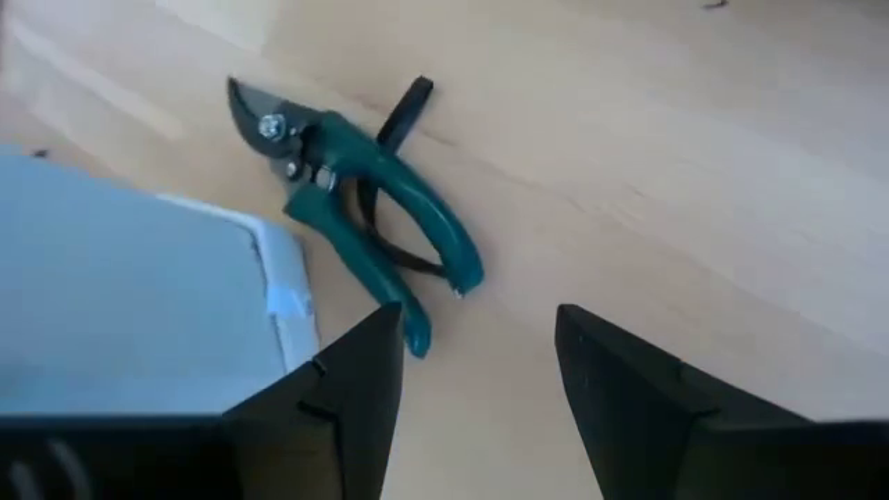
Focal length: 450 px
Query: How far forward along the tool axis does the dark green handle seen at (313, 207) sit relative to the gripper's fingertips? In m, please. No need to be exact.
Result: The remaining forward travel before the fingers are even with the dark green handle seen at (313, 207) is 0.09 meters.
Query: How should I move, left or right, to get my gripper in line with the dark green handle seen at (313, 207)?
Result: Compared with the jaws, the dark green handle seen at (313, 207) is off to the left.
